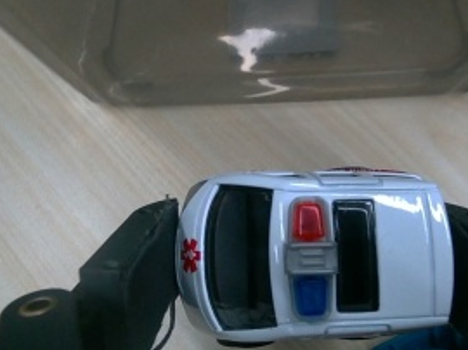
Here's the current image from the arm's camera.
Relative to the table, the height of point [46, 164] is 0.0in.
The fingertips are 1.6in off the table.
